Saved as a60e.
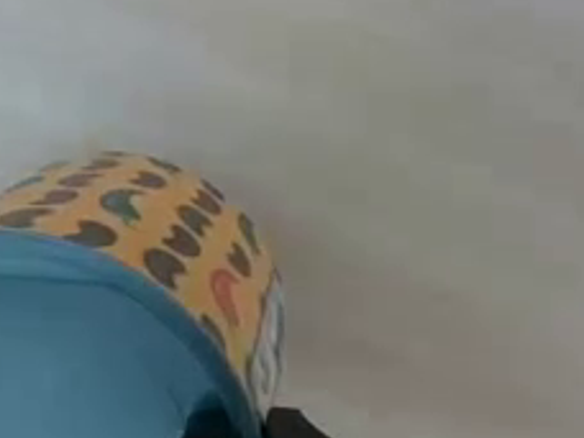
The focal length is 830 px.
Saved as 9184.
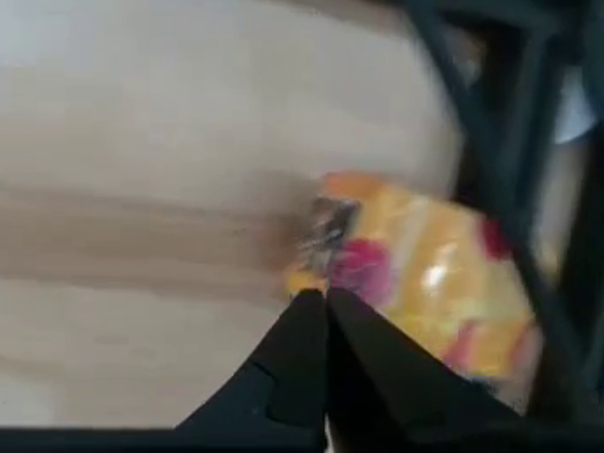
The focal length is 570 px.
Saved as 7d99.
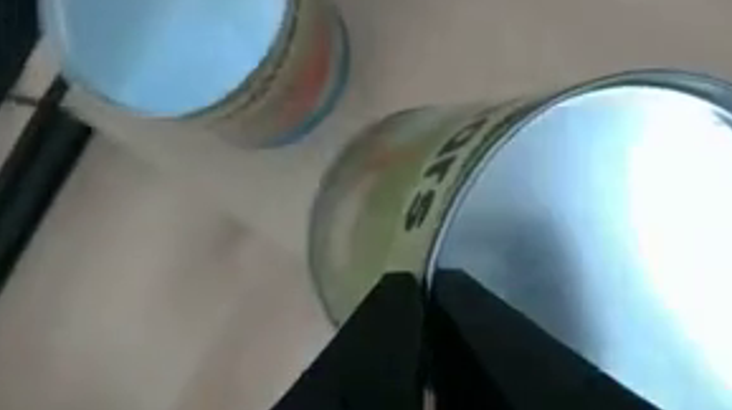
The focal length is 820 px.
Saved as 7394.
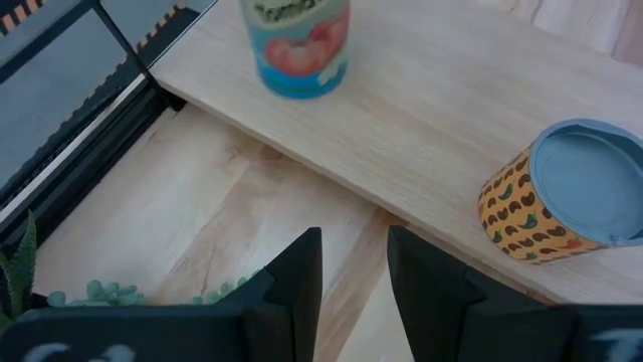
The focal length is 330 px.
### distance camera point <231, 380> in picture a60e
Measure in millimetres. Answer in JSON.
{"value_mm": 95}

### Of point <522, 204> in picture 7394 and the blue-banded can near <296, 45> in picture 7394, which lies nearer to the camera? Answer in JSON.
{"value": "point <522, 204> in picture 7394"}

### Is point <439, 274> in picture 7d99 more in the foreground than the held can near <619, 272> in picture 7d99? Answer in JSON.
{"value": true}

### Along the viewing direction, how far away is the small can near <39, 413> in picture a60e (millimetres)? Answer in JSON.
{"value_mm": 108}

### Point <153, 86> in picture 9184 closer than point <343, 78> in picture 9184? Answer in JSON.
{"value": true}

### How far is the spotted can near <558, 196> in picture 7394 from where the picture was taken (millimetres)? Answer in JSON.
{"value_mm": 153}

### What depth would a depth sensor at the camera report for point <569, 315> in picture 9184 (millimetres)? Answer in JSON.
{"value_mm": 208}

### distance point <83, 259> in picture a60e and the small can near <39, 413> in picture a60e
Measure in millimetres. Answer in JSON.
{"value_mm": 28}

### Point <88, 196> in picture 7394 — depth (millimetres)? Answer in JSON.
{"value_mm": 255}

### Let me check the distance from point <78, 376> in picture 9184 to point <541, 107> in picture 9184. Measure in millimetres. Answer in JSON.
{"value_mm": 159}

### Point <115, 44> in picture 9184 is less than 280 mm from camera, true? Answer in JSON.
{"value": true}

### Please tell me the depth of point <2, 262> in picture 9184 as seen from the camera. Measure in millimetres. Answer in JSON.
{"value_mm": 143}

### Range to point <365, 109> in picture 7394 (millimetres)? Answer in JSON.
{"value_mm": 232}

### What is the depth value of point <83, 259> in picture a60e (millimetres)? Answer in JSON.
{"value_mm": 95}

